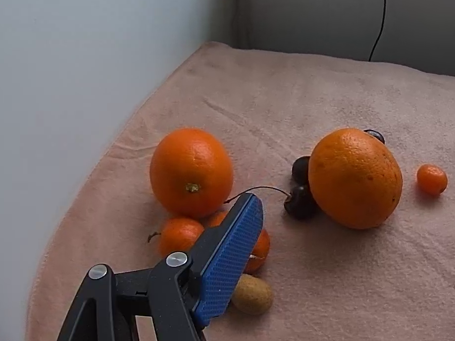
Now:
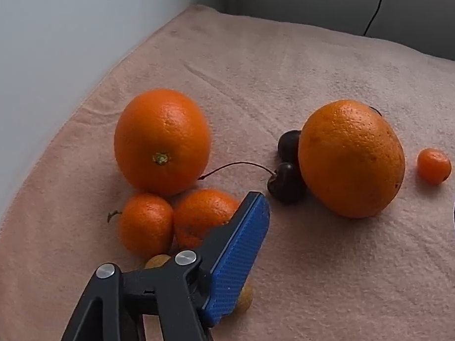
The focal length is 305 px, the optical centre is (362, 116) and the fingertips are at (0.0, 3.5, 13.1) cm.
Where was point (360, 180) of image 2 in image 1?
[360, 197]
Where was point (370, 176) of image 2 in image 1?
[368, 194]
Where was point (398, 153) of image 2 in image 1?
[393, 172]
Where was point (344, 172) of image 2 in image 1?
[346, 191]
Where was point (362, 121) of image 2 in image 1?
[359, 147]
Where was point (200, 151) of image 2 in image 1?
[224, 178]
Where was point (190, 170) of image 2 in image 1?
[217, 195]
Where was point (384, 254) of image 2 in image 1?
[386, 259]
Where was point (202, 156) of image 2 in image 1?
[227, 183]
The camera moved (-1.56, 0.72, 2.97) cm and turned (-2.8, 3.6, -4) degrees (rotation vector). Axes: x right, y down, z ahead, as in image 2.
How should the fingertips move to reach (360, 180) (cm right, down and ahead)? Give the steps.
Same point in image 1: (360, 197)
Lens distortion: small
With the camera's turn undone = (360, 197) rotated by (2.8, -3.6, 4) degrees = (336, 180)
Shift in x = 336 - 360 = -24 px
Pixels from centre = 336 - 362 = -26 px
Depth = (focal length · move right - pixels from centre · move ahead) / shift = (305 · (-1.56) - (-26) · 2.97) / (-24) = (-475.8 - (-77.22)) / (-24) = -398.58 / (-24) = 16.6 cm
Right of the camera = (x - centre x) · depth / focal length = (360 - 362) · 16.6 / 305 = -0.1 cm
Down from the camera = (y - centre y) · depth / focal length = (180 - 116) · 16.6 / 305 = 3.5 cm
Offset = (right, down, depth) - fingertips = (-0.1, 3.5, 16.6) - (0.0, 3.5, 13.1) = (-0.1, 0.0, 3.5) cm
Is that point where the fingertips would close? no
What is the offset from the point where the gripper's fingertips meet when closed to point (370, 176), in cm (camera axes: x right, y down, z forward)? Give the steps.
Same point in image 1: (368, 194)
Lens distortion: small
With the camera's turn undone = (368, 194) rotated by (2.8, -3.6, 4) degrees = (344, 178)
Shift in x = 344 - 370 = -26 px
Pixels from centre = 344 - 362 = -18 px
Depth = (focal length · move right - pixels from centre · move ahead) / shift = (305 · (-1.56) - (-18) · 2.97) / (-26) = (-475.8 - (-53.46)) / (-26) = -422.34 / (-26) = 16.2 cm
Right of the camera = (x - centre x) · depth / focal length = (370 - 362) · 16.2 / 305 = 0.4 cm
Down from the camera = (y - centre y) · depth / focal length = (176 - 116) · 16.2 / 305 = 3.2 cm
Offset = (right, down, depth) - fingertips = (0.4, 3.2, 16.2) - (0.0, 3.5, 13.1) = (0.4, -0.3, 3.1) cm
Is that point where the fingertips would close? no
